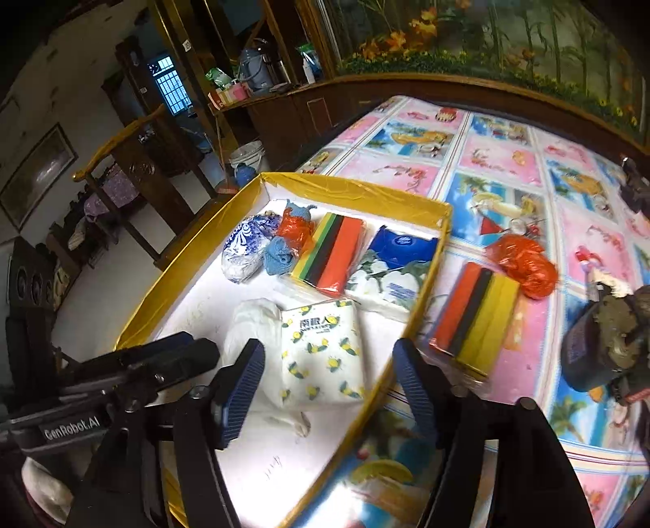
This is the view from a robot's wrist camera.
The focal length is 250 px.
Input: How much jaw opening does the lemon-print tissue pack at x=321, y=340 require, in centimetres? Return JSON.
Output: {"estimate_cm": 5.2}
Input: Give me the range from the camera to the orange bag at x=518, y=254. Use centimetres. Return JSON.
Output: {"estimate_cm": 15.3}
